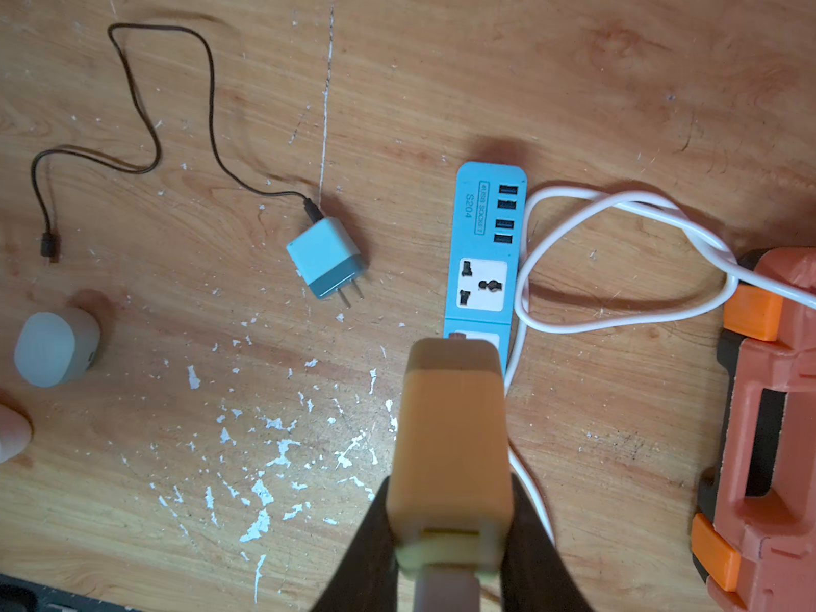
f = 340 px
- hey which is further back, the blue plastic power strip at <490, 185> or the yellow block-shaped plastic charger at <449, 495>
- The blue plastic power strip.
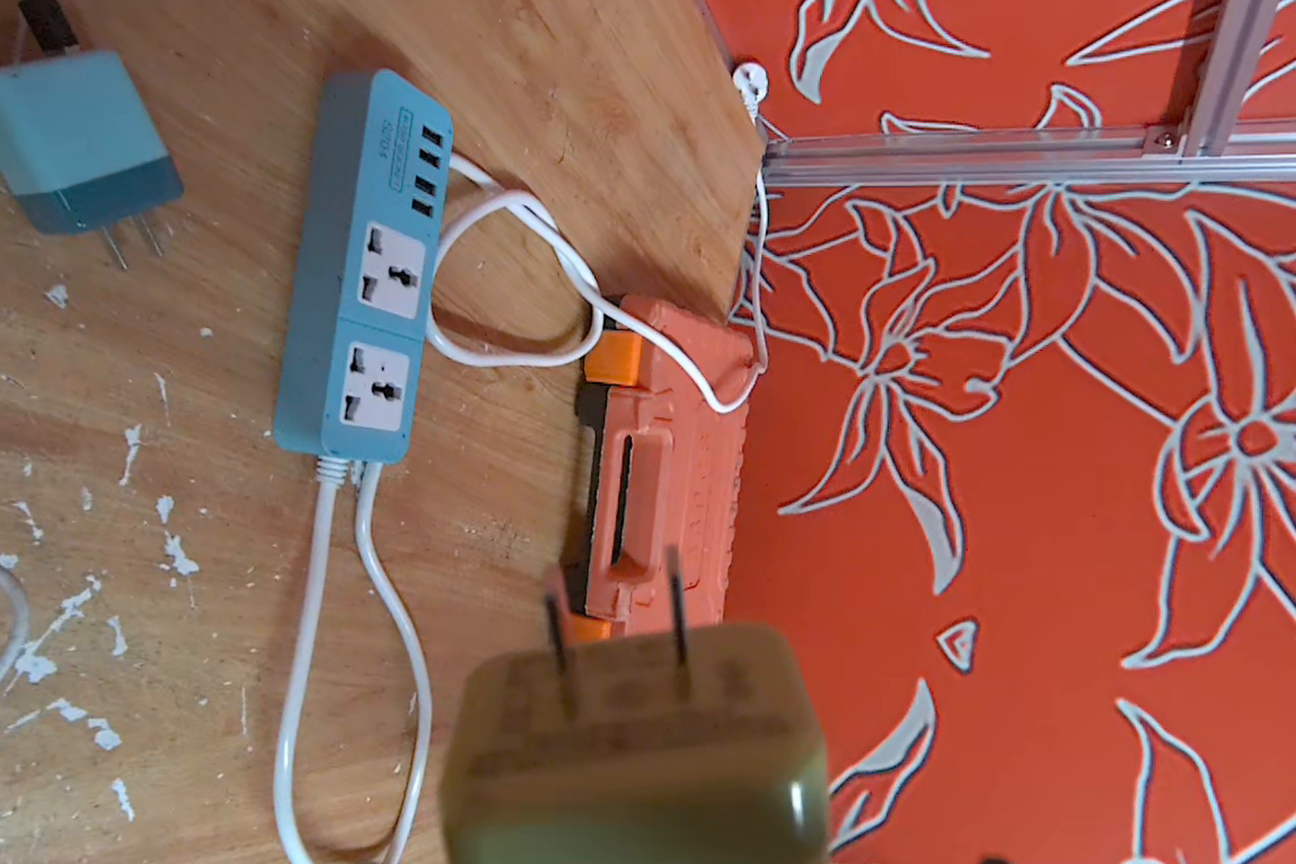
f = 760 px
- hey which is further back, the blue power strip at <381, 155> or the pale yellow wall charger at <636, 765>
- The blue power strip.
